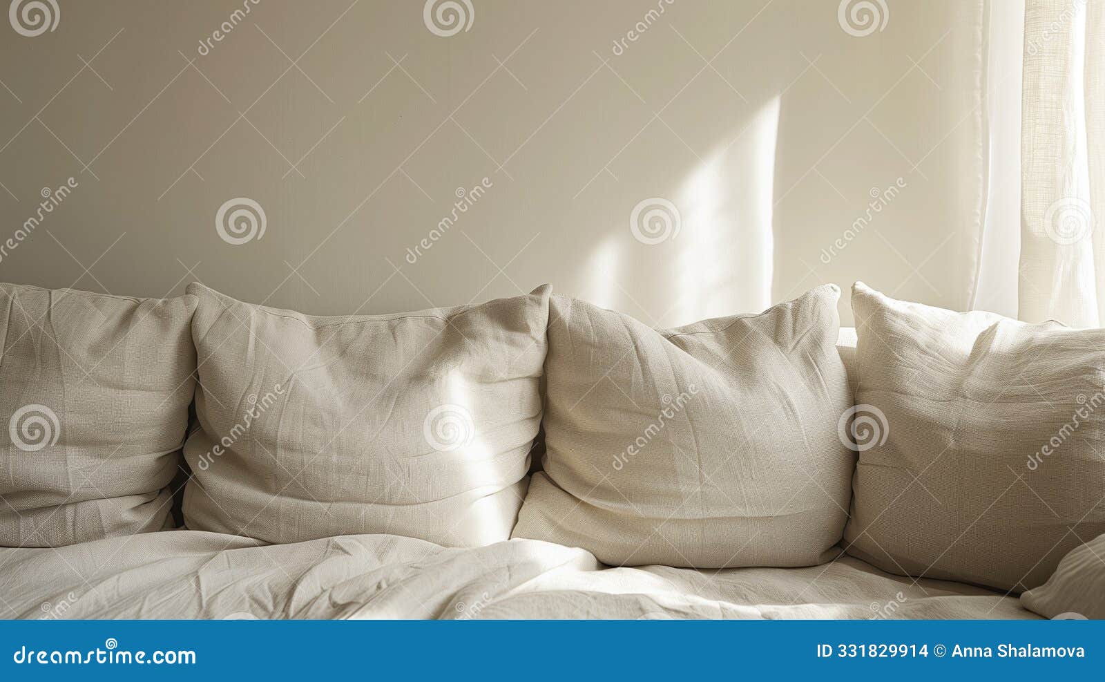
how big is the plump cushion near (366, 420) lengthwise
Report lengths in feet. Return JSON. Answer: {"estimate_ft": 1.8}
